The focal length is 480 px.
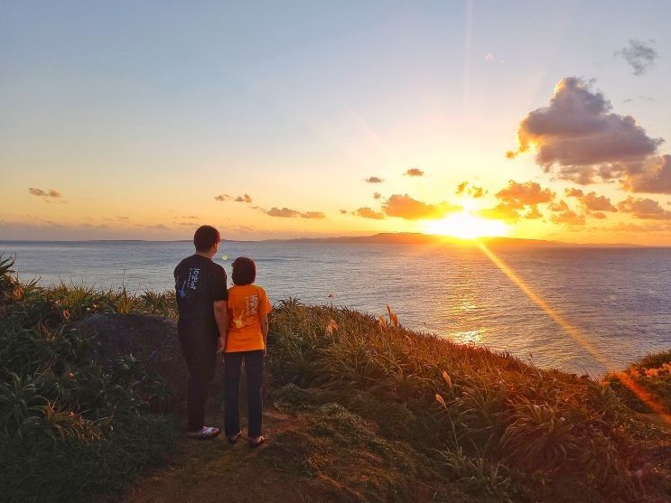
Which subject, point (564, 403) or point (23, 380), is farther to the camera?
point (564, 403)

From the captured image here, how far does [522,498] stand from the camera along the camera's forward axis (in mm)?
5734

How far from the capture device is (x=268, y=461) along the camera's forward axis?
5555 millimetres

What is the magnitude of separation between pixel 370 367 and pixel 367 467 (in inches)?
111

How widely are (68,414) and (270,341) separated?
4827 millimetres

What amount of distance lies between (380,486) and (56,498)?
127 inches

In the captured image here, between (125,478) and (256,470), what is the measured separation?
135 centimetres

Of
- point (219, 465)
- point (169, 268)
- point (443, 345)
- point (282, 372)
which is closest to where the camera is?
point (219, 465)

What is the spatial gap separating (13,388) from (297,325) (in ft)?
18.6

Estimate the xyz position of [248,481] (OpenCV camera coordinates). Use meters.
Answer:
(-0.92, 2.46, 5.17)

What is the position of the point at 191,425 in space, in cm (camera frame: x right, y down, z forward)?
(-180, 218, 606)

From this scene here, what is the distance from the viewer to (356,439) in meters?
6.23

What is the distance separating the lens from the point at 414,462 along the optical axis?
5.95m

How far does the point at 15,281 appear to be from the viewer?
9396 millimetres

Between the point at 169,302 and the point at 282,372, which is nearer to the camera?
the point at 282,372

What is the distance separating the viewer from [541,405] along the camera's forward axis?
7045 millimetres

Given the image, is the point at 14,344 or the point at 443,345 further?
the point at 443,345

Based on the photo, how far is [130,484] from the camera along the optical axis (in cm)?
496

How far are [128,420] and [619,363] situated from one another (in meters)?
22.1

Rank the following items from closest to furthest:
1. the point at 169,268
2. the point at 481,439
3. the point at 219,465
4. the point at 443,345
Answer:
the point at 219,465 < the point at 481,439 < the point at 443,345 < the point at 169,268

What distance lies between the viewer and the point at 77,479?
4796mm

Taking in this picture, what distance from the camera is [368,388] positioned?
26.4 ft

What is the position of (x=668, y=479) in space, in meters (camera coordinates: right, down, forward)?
(4.50, 3.08, 6.44)
